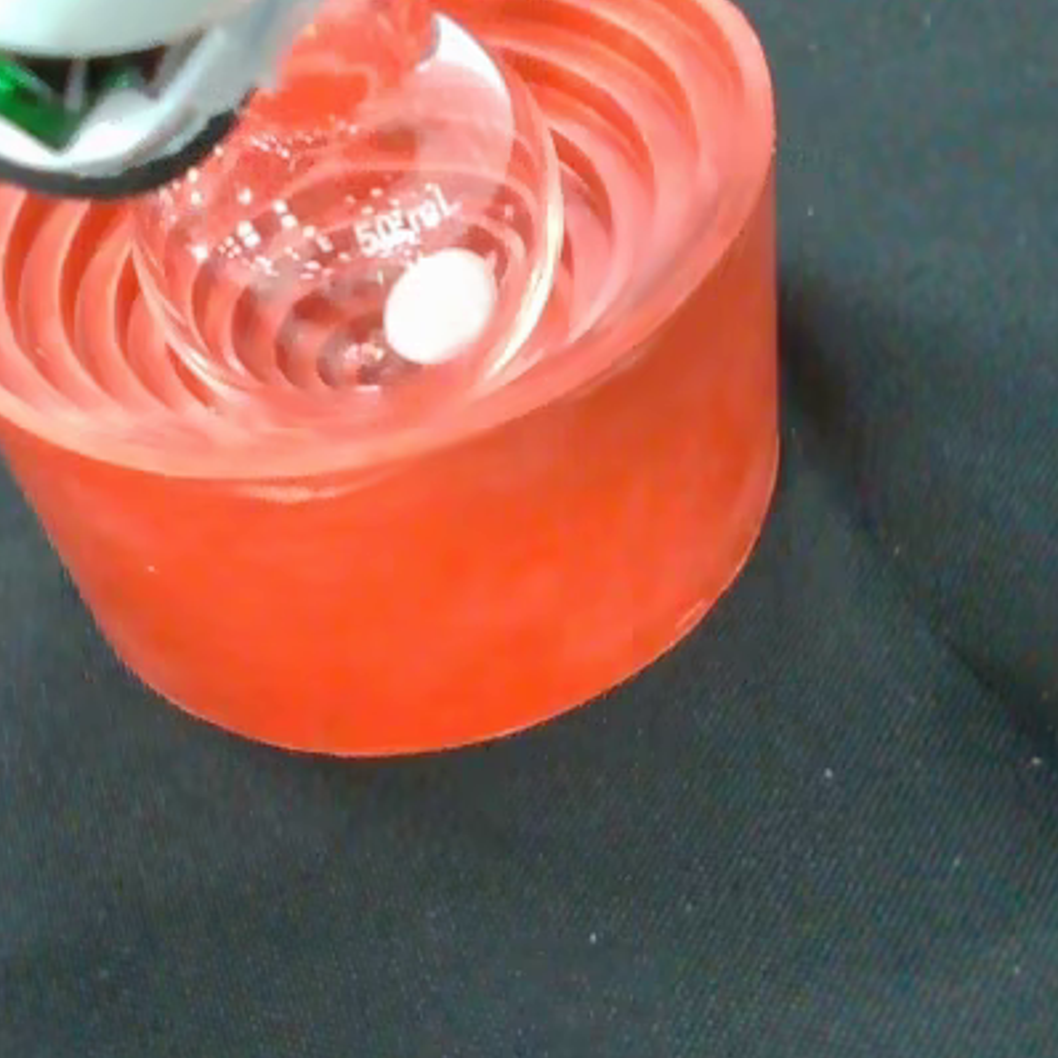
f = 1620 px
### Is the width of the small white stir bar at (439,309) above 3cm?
Nope

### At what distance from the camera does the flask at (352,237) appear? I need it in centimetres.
Close to 16.6cm.

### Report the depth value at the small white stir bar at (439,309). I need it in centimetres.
About 16.6cm.

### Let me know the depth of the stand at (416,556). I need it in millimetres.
Close to 159mm.

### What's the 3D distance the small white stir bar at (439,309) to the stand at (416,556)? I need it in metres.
That's roughly 0.027m.

